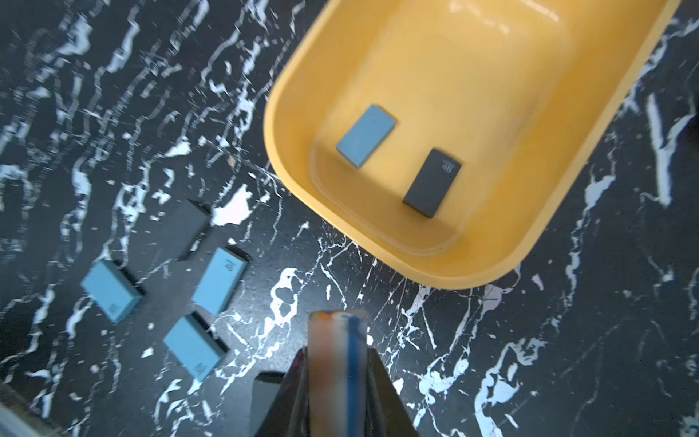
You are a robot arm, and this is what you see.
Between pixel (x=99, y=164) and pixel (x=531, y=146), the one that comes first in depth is pixel (x=531, y=146).
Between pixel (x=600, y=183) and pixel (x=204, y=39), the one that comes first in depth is pixel (x=600, y=183).
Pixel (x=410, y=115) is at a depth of 19.9 cm.
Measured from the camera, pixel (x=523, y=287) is 18.2 cm away.
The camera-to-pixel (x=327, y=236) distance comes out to 20.0 cm.
